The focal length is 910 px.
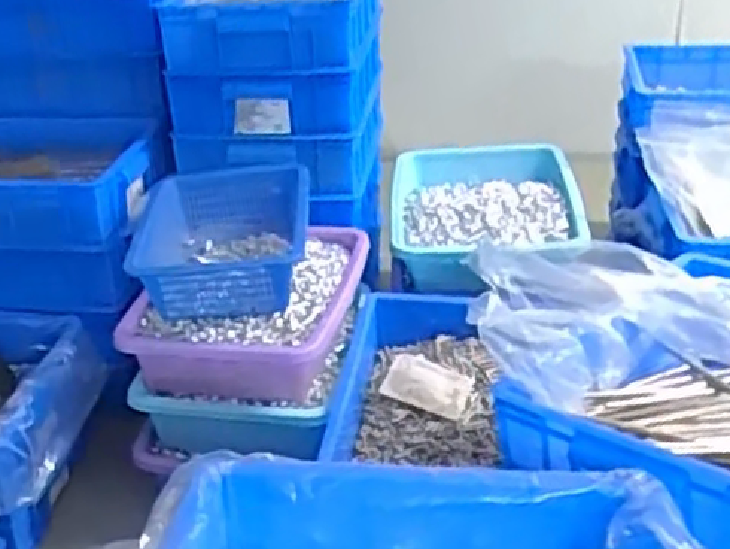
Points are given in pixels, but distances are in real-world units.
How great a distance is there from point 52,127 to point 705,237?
3.362ft

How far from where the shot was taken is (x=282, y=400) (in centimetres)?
117.5

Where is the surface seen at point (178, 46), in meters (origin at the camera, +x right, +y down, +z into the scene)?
(-0.285, -0.348, 1.353)

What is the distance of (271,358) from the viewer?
111.6cm

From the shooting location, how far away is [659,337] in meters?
1.116

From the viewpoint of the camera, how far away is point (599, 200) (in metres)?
2.135

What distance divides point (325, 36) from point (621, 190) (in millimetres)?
606

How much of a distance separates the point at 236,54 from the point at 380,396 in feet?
1.771

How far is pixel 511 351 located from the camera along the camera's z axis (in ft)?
3.157

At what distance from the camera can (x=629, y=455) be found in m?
0.891

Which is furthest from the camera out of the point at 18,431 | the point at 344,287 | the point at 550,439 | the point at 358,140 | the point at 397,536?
the point at 358,140

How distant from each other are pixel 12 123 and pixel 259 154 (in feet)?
1.599

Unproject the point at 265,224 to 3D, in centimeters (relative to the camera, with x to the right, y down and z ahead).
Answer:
(-15.5, -7.8, 140.1)

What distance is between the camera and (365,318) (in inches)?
53.84

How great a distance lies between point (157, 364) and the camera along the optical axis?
1.181 m

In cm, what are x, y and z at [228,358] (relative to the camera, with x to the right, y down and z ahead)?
(-17.0, 10.5, 112.1)

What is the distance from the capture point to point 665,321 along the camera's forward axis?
3.637 ft

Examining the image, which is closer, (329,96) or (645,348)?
(645,348)

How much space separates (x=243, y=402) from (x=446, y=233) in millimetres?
452

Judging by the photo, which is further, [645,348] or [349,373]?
[349,373]

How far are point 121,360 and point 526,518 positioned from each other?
0.756 meters

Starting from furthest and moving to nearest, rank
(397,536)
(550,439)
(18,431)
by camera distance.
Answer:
(18,431) → (550,439) → (397,536)

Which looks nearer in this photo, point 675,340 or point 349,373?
point 675,340
